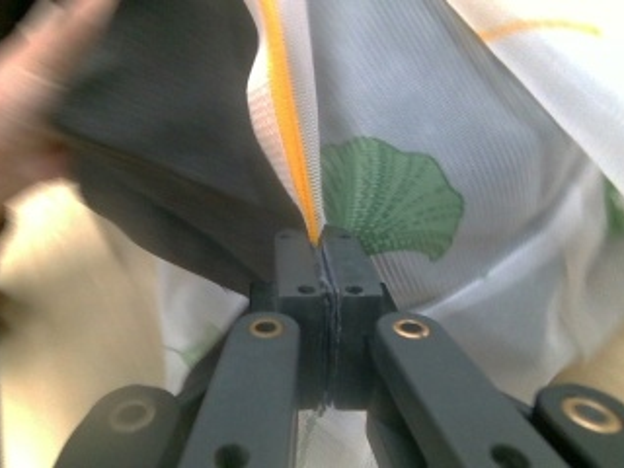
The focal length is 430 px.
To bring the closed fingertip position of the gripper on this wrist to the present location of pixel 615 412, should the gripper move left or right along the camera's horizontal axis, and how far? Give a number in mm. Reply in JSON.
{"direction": "right", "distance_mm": 39}

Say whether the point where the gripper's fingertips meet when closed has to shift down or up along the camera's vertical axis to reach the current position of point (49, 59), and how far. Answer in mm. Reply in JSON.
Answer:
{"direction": "up", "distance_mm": 81}

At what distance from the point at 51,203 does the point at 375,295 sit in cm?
44.5

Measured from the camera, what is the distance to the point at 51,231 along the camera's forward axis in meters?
0.384

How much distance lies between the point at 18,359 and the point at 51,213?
174mm

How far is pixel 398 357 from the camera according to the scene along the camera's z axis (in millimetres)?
63

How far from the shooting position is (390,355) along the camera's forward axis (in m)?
0.065

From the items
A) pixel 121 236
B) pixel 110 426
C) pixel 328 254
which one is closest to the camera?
pixel 110 426

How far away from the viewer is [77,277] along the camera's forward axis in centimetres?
33.1

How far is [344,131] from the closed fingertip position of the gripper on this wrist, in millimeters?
50

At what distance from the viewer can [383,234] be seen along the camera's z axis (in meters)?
0.137

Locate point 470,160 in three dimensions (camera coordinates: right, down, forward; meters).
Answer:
(0.051, -0.024, 0.142)

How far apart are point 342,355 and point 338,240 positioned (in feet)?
0.090

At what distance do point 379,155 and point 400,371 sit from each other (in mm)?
90

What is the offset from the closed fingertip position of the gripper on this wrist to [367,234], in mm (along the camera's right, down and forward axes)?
(19, -6, 23)

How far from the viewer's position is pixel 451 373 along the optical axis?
0.196 feet

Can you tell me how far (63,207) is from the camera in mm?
409

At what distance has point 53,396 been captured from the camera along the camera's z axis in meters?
0.258

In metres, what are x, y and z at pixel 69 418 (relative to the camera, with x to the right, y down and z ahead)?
(-0.149, 0.113, 0.246)

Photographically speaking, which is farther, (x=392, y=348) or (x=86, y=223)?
(x=86, y=223)

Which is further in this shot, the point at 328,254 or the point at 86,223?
the point at 86,223

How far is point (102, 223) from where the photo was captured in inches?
14.94

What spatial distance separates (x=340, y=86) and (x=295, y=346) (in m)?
0.100

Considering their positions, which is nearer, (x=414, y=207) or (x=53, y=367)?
(x=414, y=207)

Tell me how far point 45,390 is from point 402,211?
0.261m

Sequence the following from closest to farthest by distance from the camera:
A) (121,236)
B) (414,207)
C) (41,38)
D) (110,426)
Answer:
1. (110,426)
2. (414,207)
3. (41,38)
4. (121,236)

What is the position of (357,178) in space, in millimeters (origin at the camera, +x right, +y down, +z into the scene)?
(14, -18, 137)
